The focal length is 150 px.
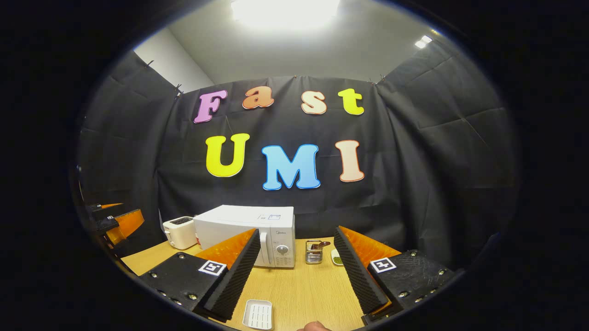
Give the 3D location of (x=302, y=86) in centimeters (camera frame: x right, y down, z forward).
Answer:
(4.5, -75.5, 102.1)

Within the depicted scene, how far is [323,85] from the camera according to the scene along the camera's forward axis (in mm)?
1036

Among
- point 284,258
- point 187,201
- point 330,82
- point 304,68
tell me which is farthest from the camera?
point 304,68

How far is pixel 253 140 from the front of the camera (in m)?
0.909

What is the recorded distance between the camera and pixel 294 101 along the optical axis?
0.980 metres

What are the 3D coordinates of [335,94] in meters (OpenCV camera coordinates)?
(0.310, -0.668, 1.016)

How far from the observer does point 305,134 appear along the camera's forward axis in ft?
3.052

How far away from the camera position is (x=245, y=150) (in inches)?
35.26

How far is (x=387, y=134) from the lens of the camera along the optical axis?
889 mm

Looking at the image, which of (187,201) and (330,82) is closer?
(187,201)

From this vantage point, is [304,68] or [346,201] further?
[304,68]

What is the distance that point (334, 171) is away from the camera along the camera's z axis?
0.886m

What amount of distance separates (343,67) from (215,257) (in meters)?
2.910

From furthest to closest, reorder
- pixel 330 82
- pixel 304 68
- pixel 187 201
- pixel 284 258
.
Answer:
pixel 304 68
pixel 330 82
pixel 187 201
pixel 284 258

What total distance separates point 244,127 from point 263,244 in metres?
0.817

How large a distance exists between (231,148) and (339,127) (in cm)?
74.5

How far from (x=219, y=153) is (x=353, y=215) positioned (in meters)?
0.977

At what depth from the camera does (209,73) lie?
1792mm

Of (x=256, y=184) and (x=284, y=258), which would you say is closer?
(x=284, y=258)

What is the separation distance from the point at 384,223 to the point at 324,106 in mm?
1016

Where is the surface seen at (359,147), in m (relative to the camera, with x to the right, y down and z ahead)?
(0.424, -0.158, 0.920)

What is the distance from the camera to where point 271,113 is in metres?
0.952

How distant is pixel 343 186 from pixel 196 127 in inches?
45.52
